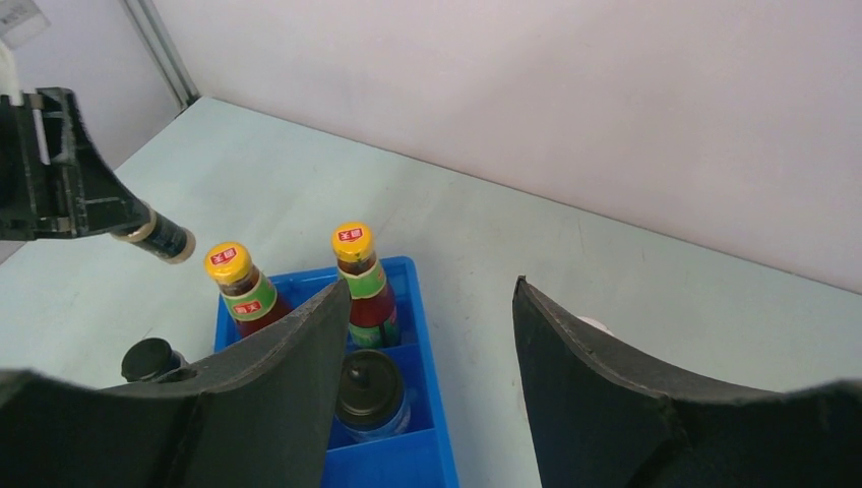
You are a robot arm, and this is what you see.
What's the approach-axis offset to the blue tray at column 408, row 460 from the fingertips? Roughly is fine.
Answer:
Roughly 21 mm.
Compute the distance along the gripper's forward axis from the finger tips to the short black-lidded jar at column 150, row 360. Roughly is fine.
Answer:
Roughly 78 mm.
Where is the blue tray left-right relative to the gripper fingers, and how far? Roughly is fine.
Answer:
Left by 24 mm.
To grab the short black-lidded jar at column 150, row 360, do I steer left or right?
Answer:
Left.
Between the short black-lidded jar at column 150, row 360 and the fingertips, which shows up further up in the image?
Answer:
The fingertips.
